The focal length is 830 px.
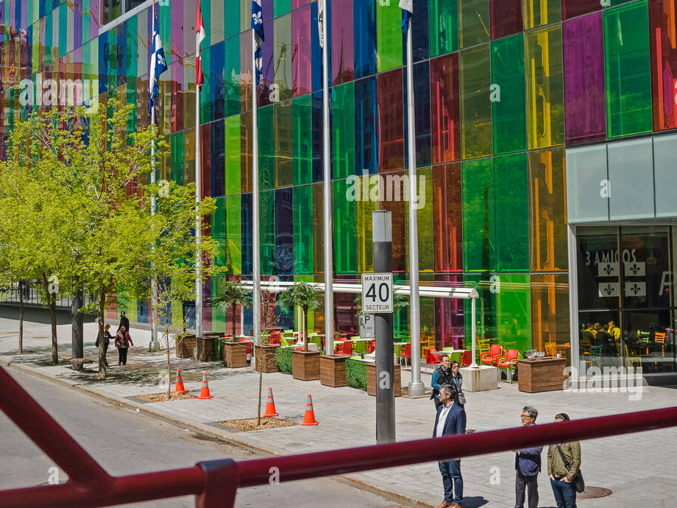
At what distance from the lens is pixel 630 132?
23.4m

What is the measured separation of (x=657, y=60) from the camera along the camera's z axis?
22727 mm

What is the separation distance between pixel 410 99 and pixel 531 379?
9069 mm

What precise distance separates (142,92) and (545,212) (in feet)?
101

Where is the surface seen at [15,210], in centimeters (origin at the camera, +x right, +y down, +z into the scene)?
(-1261, -170, 3308)

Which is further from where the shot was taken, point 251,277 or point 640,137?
point 251,277

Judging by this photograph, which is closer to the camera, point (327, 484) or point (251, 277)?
point (327, 484)

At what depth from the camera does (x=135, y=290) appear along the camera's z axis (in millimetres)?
30222

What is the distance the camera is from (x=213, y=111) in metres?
43.0

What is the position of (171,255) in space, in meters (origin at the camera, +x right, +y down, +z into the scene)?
(-6.20, 0.06, 31.08)

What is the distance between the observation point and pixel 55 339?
34.9 metres

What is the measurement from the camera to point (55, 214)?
1185 inches

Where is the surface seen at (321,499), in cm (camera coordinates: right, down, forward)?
(-4, 60, 204)

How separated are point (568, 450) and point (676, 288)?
2392 cm

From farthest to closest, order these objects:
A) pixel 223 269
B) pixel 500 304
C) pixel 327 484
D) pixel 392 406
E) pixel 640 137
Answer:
pixel 223 269
pixel 500 304
pixel 640 137
pixel 392 406
pixel 327 484

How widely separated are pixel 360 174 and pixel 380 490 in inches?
1224

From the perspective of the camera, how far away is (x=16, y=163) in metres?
38.5

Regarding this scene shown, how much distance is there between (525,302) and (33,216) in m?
18.1

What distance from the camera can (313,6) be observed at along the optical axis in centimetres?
3557

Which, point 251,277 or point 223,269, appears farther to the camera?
point 251,277

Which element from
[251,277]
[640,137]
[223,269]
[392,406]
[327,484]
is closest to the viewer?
[327,484]

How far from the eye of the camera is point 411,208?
82.6 feet

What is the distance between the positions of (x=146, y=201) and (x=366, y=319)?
1108cm
